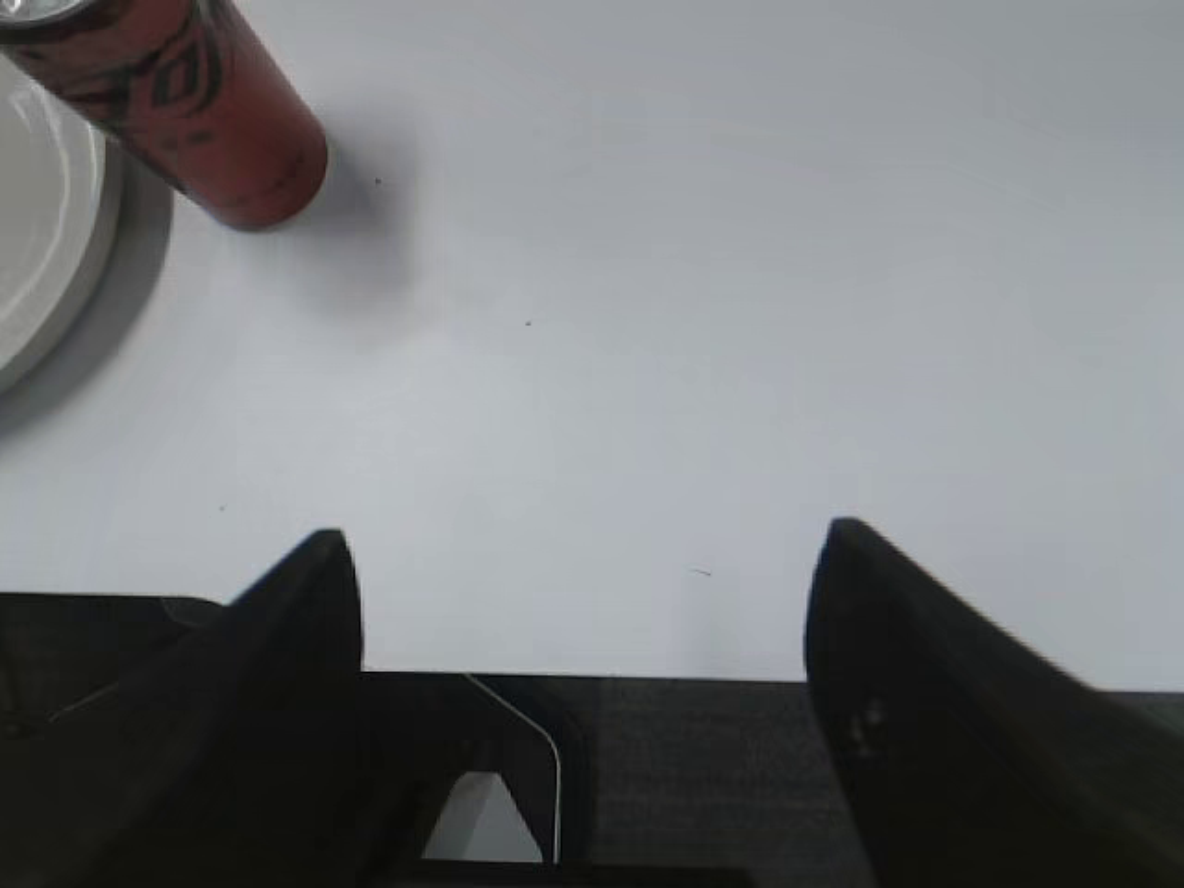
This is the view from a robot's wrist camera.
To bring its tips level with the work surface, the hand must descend 20.6 cm.
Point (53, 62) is 12.4 cm above the work surface.
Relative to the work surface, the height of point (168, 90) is 9.7 cm.
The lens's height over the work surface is 33.0 cm.
